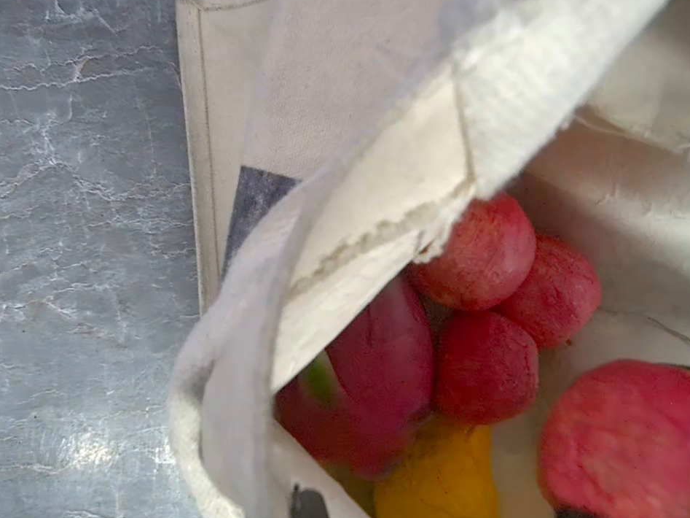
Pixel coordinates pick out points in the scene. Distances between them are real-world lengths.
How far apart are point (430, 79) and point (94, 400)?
27.8cm

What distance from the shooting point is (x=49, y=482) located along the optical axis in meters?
0.264

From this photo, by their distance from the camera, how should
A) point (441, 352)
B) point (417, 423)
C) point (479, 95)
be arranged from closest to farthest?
1. point (479, 95)
2. point (417, 423)
3. point (441, 352)

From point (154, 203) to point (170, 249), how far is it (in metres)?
0.026

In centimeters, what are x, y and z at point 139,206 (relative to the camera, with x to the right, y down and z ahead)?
(-11.7, -2.8, 26.5)

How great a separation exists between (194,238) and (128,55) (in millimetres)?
102

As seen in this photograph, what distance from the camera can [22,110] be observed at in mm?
241

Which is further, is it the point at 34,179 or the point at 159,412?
the point at 159,412

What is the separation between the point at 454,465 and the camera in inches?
10.54

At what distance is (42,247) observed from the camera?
0.251 metres

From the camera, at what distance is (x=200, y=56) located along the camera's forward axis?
0.875 ft

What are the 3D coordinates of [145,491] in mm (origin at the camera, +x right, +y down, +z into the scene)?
(-120, 129, 282)

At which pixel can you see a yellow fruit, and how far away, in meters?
[439,497], 0.261 meters

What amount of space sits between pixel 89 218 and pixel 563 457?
24.1 cm

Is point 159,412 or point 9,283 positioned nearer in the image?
point 9,283

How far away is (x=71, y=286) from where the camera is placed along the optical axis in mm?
257

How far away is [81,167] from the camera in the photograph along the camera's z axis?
0.253 m

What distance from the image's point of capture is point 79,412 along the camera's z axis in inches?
10.46
